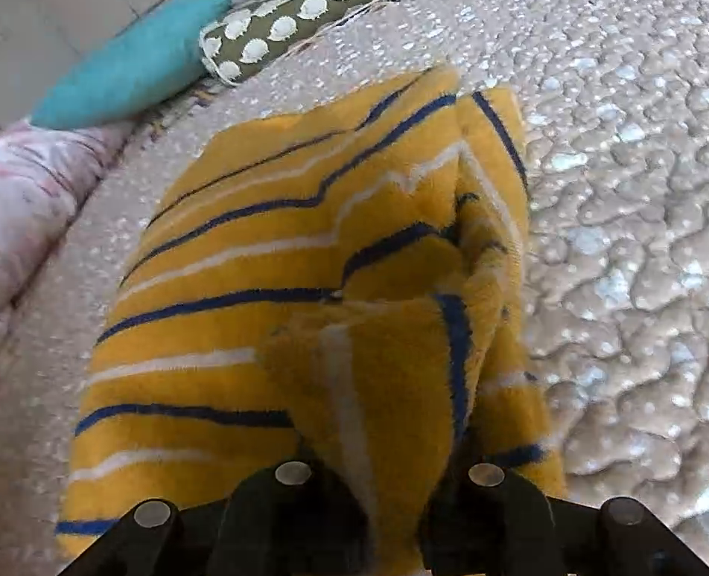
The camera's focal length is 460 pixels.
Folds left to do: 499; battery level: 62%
Q: Tell me how far into the scene the spot at (107, 499) sits, measured from the camera. Answer in millimeters. Number only.
A: 129
Q: How far does the camera sit from the teal pillow near (137, 62)? Answer in millimeters. Number only.
A: 652
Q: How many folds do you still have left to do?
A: I have 499 folds left to do.
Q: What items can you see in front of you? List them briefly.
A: Striped cloth, cushions or rolled fabric items, quilted bedspread, gripper
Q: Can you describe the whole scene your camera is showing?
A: My gripper is at the bottom of the view, with a bunched-up part of a mustard yellow cloth with blue and whitish stripes between its fingers. The cloth lies on a pale, quilted surface that looks like a bedspread. Behind it are a teal cushion-like item, a dark patterned one with white shapes, and some pale pink patterned fabric on the left.
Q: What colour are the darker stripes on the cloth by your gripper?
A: Dark blue
